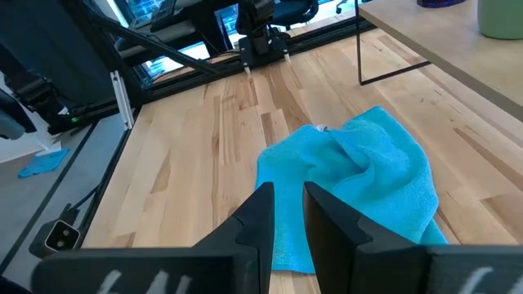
Operator: L/R offset to the green cup at (507, 28) from the tips?
Robot: Centering the tool tip on the green cup at (507, 28) calls for a sideways translation of 208 mm right.
Operator: Distance between end-effector fingertips and the light blue cloth at (364, 160)?
Robot: From the end effector fingertips to the light blue cloth at (364, 160) it is 236 mm.
Operator: Need the vertical delta between the gripper's pointing axis and the green cup at (507, 28) in gripper coordinates.
Robot: In the eye-in-hand camera, the up/down gap between the gripper's aim and the green cup at (507, 28) is 73 mm up.
Operator: how far till the fingertips are even with the green cup at (507, 28)
Robot: The remaining forward travel before the fingers are even with the green cup at (507, 28) is 166 mm.
